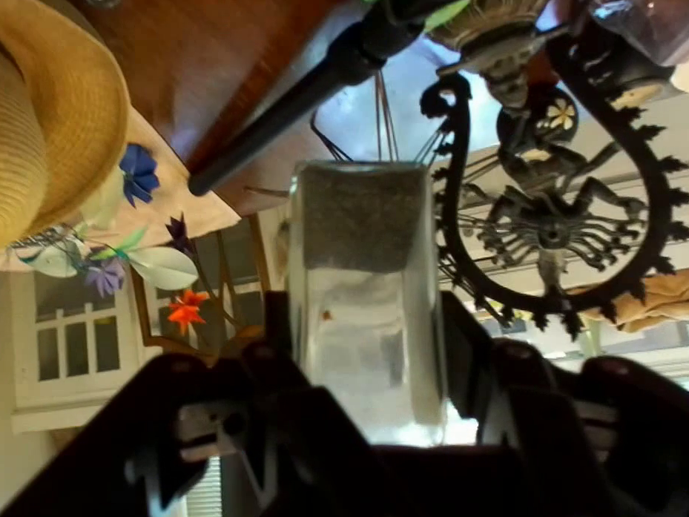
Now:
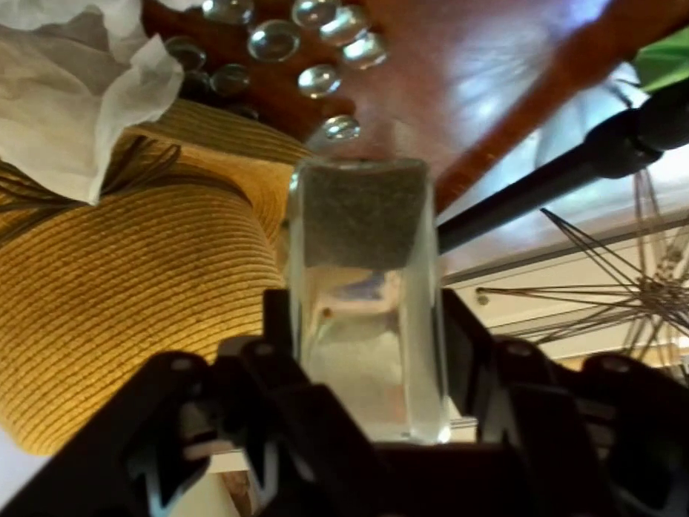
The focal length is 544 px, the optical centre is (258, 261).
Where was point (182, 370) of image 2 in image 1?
on the gripper
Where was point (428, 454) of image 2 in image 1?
on the gripper
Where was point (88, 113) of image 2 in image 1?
out of view
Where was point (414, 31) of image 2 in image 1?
out of view
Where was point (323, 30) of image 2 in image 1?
out of view
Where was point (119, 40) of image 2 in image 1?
out of view
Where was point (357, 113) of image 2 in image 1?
out of view
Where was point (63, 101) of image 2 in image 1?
out of view
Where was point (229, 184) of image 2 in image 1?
out of view
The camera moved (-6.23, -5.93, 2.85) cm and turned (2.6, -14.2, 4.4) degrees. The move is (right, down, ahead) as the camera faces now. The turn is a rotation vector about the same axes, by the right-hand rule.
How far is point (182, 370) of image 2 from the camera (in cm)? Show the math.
In image 1: it moves with the camera, so can't triangulate
Estimated depth ≈ 11.4 cm
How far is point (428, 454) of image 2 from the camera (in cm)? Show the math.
In image 1: it moves with the camera, so can't triangulate
Estimated depth ≈ 9.4 cm
